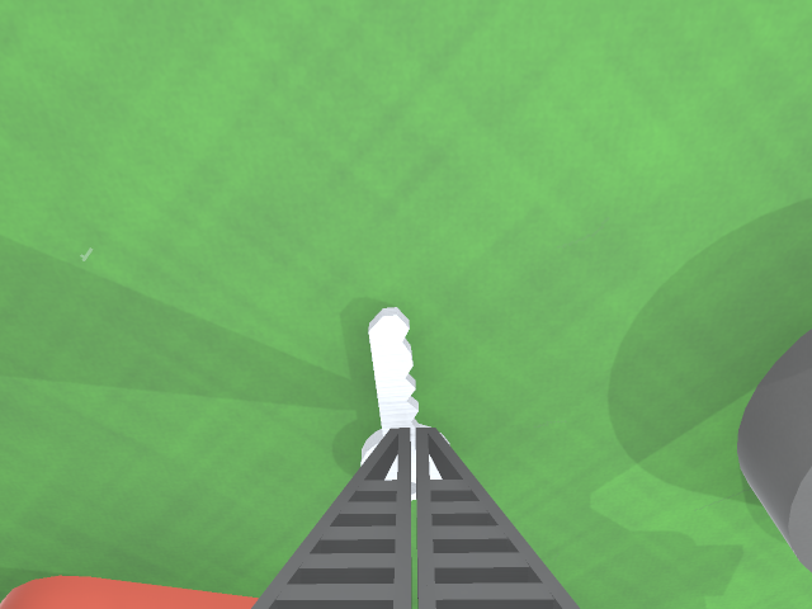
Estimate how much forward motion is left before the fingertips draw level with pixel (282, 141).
0.3 inches
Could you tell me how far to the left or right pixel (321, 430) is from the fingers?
left: 0.7 inches
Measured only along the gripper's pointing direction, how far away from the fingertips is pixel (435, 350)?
0.3 inches
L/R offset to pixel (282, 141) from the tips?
left: 0.8 inches
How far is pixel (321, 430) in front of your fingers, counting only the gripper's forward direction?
0.2 inches
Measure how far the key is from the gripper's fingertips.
0.4 inches
